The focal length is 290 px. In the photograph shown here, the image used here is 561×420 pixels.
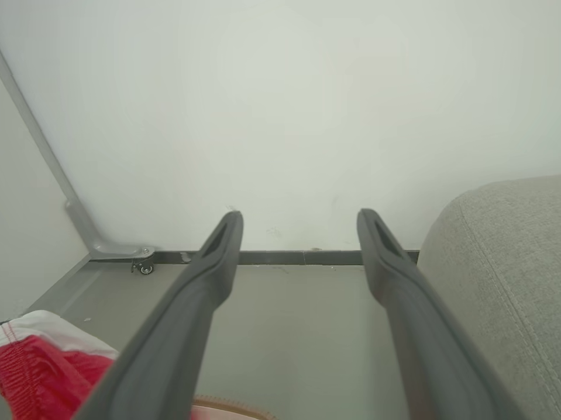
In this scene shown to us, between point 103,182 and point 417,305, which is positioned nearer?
point 417,305

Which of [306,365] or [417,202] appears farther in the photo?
[417,202]

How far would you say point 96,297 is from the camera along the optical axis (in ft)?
2.71

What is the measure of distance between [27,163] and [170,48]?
1.640ft

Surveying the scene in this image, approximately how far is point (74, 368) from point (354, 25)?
60.9 centimetres

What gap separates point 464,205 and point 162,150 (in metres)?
0.66

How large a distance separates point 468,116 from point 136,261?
914mm

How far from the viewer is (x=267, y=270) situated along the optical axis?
81.9 cm

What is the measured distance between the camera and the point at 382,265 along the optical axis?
0.08 meters

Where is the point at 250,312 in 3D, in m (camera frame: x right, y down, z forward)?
(-0.072, 0.252, 0.696)

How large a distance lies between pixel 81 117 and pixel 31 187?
0.748 feet

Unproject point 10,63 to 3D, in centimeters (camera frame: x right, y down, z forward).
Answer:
(-65.4, -35.7, 71.1)

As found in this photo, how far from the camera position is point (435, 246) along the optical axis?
1.228 feet

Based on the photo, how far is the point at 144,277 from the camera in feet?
2.87

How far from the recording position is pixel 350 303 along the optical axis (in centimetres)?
67.1

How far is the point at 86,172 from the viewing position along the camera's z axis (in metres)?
0.82

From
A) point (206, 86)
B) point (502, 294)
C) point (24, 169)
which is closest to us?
point (502, 294)

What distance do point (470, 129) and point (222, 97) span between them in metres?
0.50

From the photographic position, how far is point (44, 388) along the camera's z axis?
208mm

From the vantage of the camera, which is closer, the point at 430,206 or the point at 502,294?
the point at 502,294

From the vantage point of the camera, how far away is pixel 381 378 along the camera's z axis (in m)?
0.51

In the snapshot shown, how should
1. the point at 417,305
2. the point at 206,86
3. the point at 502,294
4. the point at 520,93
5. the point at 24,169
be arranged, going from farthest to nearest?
1. the point at 24,169
2. the point at 206,86
3. the point at 520,93
4. the point at 502,294
5. the point at 417,305

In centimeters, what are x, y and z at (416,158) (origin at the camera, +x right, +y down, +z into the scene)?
(28.4, -10.7, 60.5)
